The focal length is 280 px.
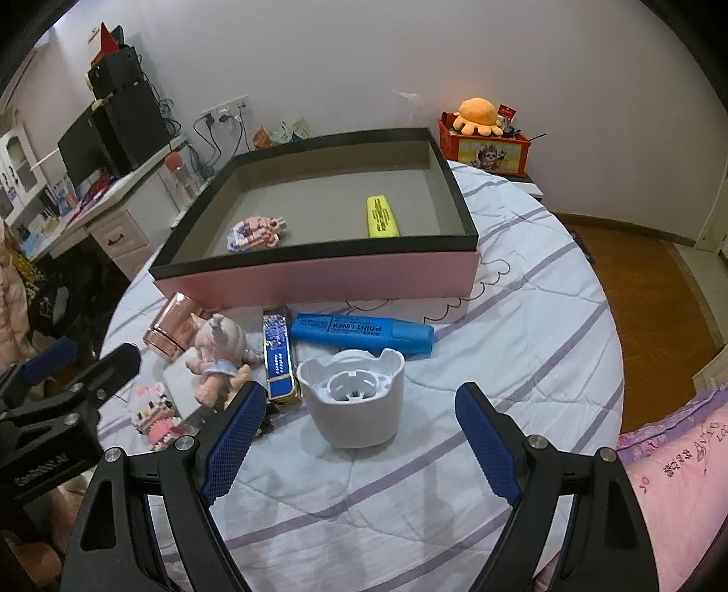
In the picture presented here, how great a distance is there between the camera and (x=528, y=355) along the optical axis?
0.173 meters

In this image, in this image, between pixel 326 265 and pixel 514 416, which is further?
pixel 326 265

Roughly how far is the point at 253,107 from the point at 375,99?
516 mm

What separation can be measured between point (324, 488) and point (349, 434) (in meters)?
0.044

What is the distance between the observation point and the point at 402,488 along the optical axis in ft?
0.455

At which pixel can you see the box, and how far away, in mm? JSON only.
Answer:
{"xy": [319, 278], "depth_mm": 208}

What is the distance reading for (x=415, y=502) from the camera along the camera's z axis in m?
0.132

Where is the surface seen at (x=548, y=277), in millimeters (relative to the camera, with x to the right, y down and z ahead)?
(169, -31, 209)

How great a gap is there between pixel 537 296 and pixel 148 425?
0.330 m

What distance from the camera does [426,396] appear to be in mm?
171

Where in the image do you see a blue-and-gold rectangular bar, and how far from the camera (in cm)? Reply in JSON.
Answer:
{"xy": [279, 355], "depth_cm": 19.2}

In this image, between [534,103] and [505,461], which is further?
[534,103]

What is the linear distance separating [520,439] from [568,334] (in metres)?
0.156

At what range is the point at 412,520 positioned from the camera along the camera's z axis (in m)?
0.126

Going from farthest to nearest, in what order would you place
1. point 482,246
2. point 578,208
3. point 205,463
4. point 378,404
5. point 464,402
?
point 578,208 → point 482,246 → point 378,404 → point 464,402 → point 205,463

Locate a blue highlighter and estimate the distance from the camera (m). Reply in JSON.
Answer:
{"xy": [362, 333], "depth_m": 0.193}

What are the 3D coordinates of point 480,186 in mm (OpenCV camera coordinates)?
(150, -156, 300)

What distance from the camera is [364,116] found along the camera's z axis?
952 millimetres

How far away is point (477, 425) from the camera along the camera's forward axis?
89 mm

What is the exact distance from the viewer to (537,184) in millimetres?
1107

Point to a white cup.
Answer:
(353, 401)
